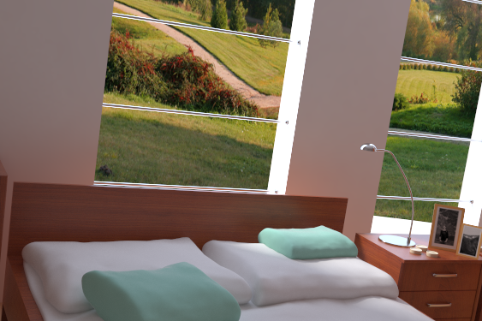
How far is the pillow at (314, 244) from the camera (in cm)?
308.0
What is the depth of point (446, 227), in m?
3.263
